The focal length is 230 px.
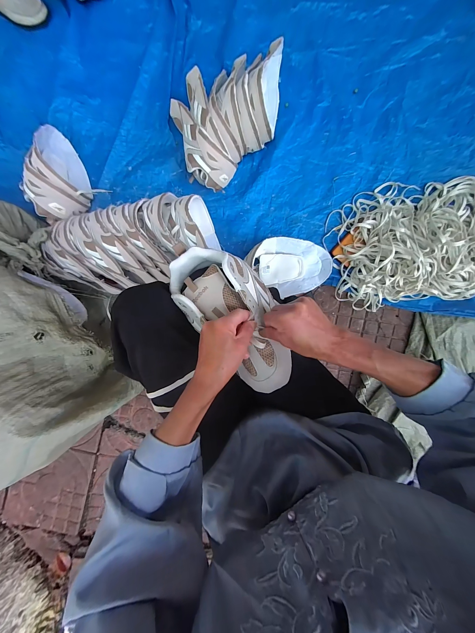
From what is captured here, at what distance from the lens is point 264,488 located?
0.304 metres

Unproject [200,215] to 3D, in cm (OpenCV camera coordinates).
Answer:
(-11.1, -30.6, 69.9)

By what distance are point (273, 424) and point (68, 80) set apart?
1.098 m

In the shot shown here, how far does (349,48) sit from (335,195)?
38.6 cm

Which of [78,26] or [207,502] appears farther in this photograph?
[78,26]

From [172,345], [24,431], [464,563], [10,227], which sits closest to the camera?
[464,563]

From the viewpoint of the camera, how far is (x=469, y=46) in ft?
1.990

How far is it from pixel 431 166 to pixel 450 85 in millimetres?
200

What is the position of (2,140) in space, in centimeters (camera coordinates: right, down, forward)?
(-74.0, -55.3, 72.8)

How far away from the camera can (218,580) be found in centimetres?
21.0

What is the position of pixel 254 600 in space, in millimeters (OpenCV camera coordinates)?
(14, 236, 192)

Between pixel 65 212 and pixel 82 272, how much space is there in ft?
0.578

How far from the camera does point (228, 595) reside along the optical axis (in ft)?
0.654

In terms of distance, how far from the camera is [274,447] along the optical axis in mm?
347

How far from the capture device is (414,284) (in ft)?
2.015

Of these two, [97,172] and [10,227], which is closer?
[10,227]

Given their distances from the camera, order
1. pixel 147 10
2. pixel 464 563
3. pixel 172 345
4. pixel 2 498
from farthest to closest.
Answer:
pixel 2 498 > pixel 147 10 > pixel 172 345 > pixel 464 563

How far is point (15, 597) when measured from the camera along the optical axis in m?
0.685

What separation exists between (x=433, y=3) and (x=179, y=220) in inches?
34.05

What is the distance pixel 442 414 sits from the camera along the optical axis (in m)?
0.272

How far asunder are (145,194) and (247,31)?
53.4 cm

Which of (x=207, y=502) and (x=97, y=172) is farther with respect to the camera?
(x=97, y=172)

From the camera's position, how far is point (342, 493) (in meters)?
0.237
